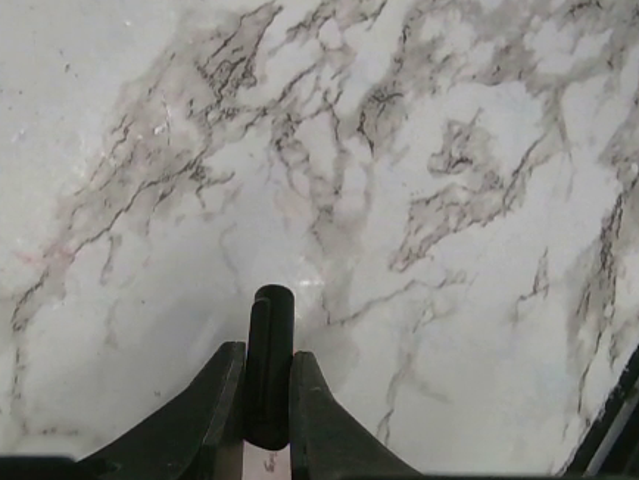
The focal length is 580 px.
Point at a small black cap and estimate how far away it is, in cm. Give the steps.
Pixel: (271, 339)
Endpoints: (263, 448), (272, 284)
Apparent size = sqrt((272 - 263)^2 + (448 - 284)^2) = 164 px
True size ≈ 4.2 cm
Distance = focal length * true size / apparent size = 580 * 4.2 / 164 = 14.9 cm
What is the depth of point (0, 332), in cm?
16.3
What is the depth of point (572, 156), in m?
0.243
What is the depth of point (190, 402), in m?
0.104
